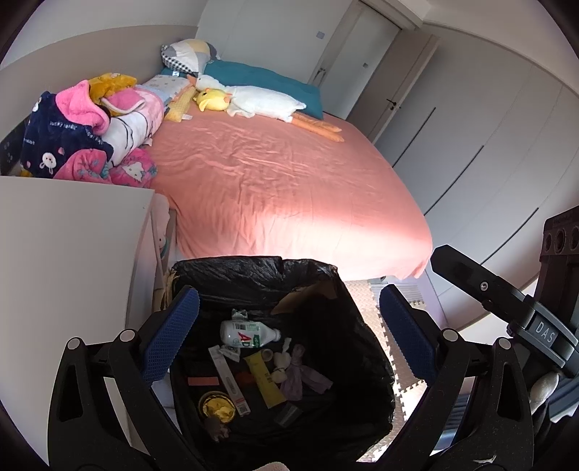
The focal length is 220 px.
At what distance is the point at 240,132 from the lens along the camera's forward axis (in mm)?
1075

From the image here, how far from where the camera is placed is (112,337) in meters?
0.148

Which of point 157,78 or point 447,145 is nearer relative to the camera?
point 157,78

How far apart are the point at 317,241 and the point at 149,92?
0.969 meters

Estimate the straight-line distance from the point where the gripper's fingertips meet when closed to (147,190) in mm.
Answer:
274

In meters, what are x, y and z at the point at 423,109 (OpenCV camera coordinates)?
(1.452, -1.322, 1.845)

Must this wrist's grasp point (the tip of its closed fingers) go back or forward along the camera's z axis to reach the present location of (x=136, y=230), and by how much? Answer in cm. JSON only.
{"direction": "forward", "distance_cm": 10.4}

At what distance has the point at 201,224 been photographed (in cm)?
72.2

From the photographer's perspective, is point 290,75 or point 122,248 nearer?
point 122,248

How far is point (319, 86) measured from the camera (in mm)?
3429

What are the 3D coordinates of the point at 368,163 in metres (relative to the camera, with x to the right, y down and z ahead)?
(0.550, -0.477, 1.460)

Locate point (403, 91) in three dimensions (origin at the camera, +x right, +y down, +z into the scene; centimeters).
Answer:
(127.2, -156.1, 191.5)

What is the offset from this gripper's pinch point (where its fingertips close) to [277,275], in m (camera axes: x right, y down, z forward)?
(-0.025, 0.050, 0.289)

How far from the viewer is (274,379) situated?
419 millimetres

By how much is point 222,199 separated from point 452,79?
247.3cm

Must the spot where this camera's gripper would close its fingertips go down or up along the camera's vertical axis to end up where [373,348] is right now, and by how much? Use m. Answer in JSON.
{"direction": "down", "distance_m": 0.177}

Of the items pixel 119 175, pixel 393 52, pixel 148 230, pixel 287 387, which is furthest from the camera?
pixel 393 52

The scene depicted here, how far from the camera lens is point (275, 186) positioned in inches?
35.32

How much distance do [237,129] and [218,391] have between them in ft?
3.727

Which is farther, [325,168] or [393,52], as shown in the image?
[393,52]

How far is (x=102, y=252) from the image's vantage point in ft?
0.638

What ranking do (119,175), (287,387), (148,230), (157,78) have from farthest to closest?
(157,78) > (119,175) > (287,387) > (148,230)

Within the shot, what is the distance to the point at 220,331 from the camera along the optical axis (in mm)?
429

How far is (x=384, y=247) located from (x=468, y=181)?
1220mm

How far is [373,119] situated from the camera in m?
2.427

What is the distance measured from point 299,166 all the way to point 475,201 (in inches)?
60.26

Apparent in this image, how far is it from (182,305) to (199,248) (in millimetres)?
751
